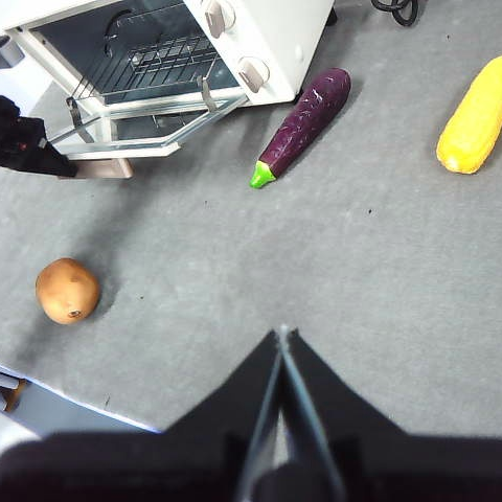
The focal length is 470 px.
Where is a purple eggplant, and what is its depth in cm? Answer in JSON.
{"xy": [299, 126], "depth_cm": 52.5}
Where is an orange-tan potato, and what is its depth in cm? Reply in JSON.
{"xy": [67, 292], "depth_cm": 52.3}
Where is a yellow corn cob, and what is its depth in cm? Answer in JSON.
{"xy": [479, 114], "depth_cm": 41.5}
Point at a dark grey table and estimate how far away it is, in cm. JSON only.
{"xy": [383, 272], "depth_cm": 42.4}
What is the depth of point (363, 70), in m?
0.57
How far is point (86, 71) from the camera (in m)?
0.65
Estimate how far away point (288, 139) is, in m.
0.52
